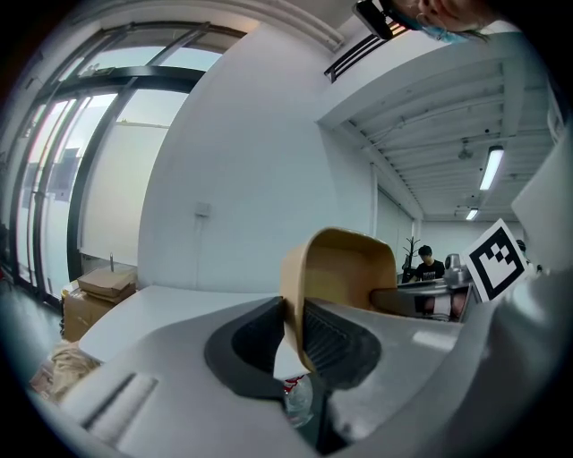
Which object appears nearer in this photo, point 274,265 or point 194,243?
point 194,243

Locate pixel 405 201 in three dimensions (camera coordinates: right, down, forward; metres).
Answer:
(2.747, -0.664, 2.569)

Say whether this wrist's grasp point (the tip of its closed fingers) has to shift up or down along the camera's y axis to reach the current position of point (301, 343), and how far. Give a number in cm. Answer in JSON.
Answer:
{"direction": "down", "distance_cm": 3.5}

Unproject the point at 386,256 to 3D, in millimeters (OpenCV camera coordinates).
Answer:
(132, 36, 157)

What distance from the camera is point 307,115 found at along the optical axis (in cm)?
110.0

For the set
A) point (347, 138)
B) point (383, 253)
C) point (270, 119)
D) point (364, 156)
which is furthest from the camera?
point (364, 156)

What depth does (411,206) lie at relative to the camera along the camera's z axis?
2.727m

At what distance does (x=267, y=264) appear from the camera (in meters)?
0.933

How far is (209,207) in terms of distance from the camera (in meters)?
0.731

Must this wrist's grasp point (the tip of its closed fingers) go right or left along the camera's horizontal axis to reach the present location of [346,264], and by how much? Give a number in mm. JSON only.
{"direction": "right", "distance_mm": 62}

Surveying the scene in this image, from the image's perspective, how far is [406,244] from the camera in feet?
10.158

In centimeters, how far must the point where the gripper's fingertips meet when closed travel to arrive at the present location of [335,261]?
6.3

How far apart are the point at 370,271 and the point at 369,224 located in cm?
174.4

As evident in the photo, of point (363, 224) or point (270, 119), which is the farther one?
point (363, 224)

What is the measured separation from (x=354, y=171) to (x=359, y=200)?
0.364m

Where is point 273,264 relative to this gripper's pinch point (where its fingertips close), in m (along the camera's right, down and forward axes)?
(-0.117, 0.198, 0.846)

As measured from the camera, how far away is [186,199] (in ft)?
2.206

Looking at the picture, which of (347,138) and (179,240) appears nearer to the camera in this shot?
(179,240)

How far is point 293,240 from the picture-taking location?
40.82 inches

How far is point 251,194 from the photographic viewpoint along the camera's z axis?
86.9 cm

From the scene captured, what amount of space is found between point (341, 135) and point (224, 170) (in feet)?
4.513

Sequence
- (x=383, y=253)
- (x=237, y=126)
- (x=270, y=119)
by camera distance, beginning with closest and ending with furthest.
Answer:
(x=383, y=253)
(x=237, y=126)
(x=270, y=119)

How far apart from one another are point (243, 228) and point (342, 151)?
1.360 metres

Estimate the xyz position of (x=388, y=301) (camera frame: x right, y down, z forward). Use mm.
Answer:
(127, 92, 137)

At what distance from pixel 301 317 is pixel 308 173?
116.2cm

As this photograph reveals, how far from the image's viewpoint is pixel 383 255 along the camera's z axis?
0.520 ft

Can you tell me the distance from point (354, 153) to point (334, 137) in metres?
0.391
